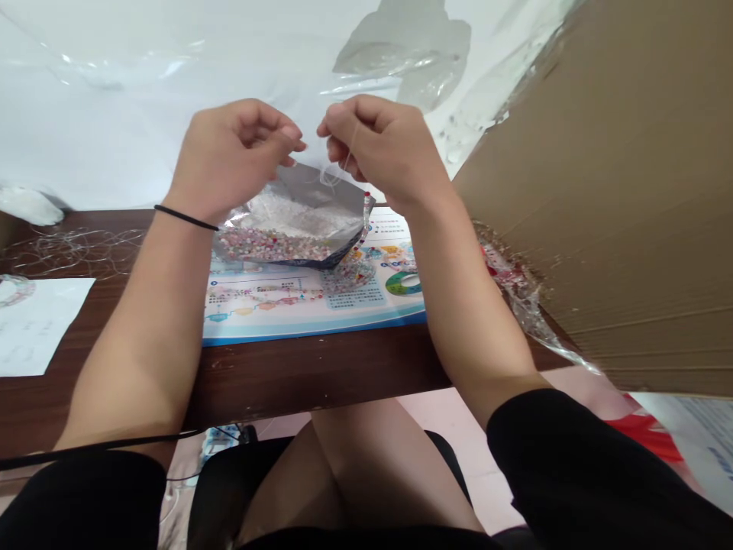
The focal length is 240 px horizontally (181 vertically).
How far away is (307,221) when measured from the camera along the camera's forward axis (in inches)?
14.65

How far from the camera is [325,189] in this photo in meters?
0.348

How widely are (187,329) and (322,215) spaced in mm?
274

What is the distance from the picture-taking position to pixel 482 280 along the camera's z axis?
219 mm

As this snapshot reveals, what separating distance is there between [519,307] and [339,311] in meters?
0.257

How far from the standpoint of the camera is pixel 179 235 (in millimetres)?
139

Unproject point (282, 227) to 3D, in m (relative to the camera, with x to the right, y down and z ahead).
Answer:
(-0.136, -0.102, 0.376)

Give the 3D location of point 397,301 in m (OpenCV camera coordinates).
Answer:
(0.040, 0.048, 0.344)

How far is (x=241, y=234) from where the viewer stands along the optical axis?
0.342 meters

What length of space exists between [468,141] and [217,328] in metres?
0.487

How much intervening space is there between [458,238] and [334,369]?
21.7 centimetres

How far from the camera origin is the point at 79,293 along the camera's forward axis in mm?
229

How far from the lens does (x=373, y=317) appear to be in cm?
32.0

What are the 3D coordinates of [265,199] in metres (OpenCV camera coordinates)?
(-0.158, -0.157, 0.361)

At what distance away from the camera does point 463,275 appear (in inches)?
8.38

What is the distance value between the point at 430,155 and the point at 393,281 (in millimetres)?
224

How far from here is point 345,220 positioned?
1.210 feet
